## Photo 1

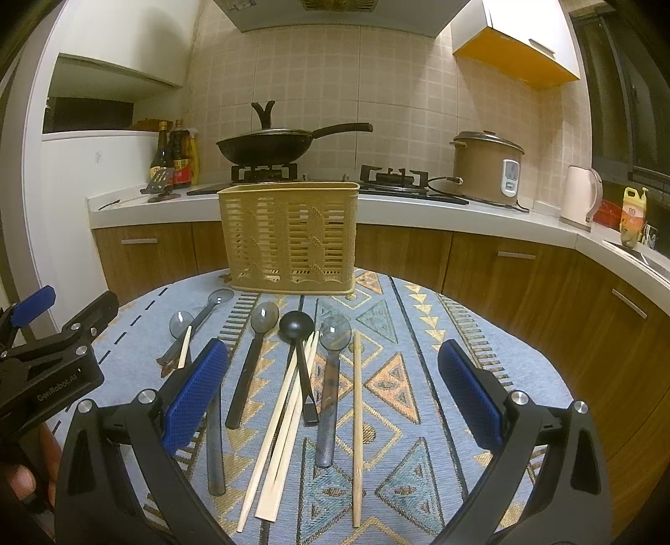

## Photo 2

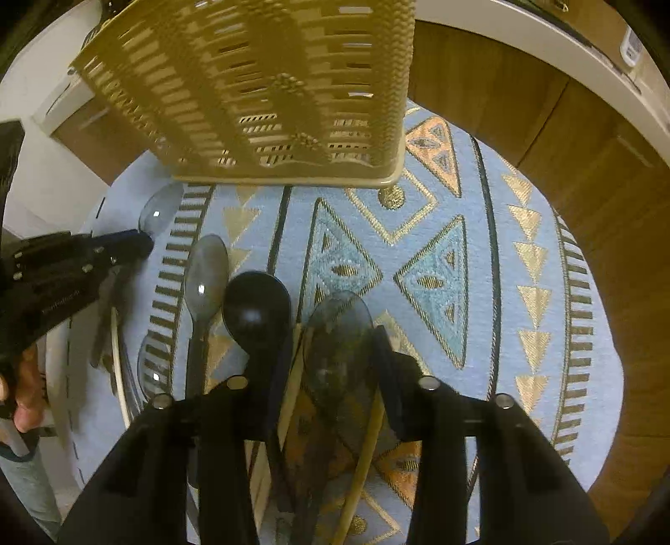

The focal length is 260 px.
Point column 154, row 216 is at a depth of 16.9 centimeters.
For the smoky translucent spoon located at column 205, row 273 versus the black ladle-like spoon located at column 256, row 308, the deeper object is the smoky translucent spoon.
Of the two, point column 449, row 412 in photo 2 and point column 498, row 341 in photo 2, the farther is point column 498, row 341 in photo 2.
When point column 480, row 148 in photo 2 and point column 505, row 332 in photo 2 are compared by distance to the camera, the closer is point column 505, row 332 in photo 2.
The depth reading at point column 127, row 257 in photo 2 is 13.1 centimeters.
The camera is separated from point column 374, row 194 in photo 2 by 15.3 centimeters.
